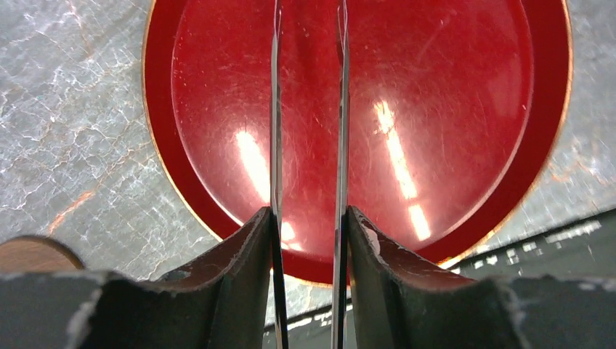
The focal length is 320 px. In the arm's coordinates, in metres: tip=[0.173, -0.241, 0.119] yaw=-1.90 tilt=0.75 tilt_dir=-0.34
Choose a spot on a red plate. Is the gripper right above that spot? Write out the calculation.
Red plate: pixel (460, 63)
Going straight down, the gripper lands at: (309, 181)
Gap right in the image: about 0.117 m
Gap up in the image: about 0.090 m
Image right, in the arm's axes = (cos(yaw), sin(yaw)) = (cos(-1.90), sin(-1.90)) = (-0.323, -0.946)
Image up, in the arm's axes = (-sin(yaw), cos(yaw)) = (0.946, -0.323)
Move = gap right * image right + gap up * image up = 0.117 * (-0.323, -0.946) + 0.090 * (0.946, -0.323) = (0.047, -0.140) m
New position = tip + move = (0.173, -0.241) + (0.047, -0.140) = (0.220, -0.381) m
Length of the move = sqrt(0.047^2 + (-0.140)^2) = 0.148 m
Lined up (within 0.02 m)? 0.148 >= 0.02, so no
